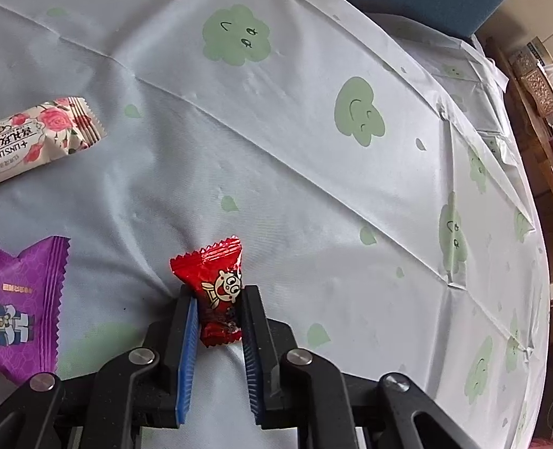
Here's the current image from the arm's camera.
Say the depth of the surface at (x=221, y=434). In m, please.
I'd estimate 0.109 meters.
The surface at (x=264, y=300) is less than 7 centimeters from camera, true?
no
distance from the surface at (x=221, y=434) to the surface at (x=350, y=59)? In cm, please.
26.1 centimeters
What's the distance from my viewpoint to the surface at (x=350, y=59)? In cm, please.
23.2 centimeters.
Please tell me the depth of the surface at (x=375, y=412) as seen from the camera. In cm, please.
It's about 7.2 centimeters away.
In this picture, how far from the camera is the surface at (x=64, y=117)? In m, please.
I'd estimate 0.099 meters.
